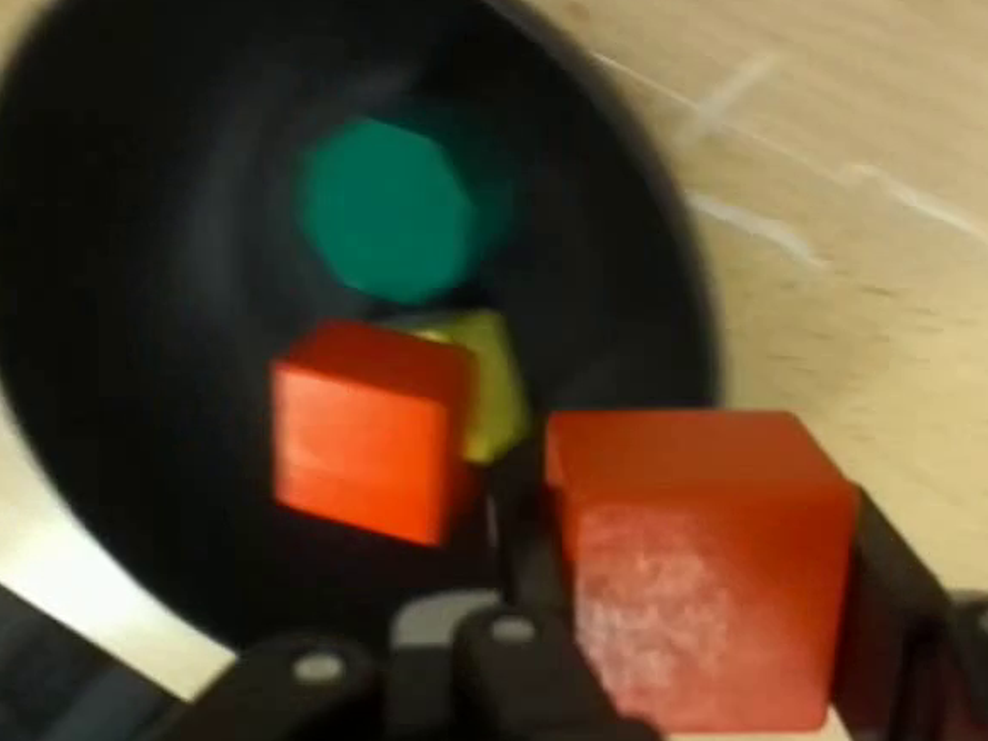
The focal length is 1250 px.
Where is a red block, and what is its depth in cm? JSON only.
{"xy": [370, 433], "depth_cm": 26.1}
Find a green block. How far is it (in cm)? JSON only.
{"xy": [389, 208], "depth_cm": 26.6}
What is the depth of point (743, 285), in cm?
29.1
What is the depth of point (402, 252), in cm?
27.1
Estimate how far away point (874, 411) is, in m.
0.296
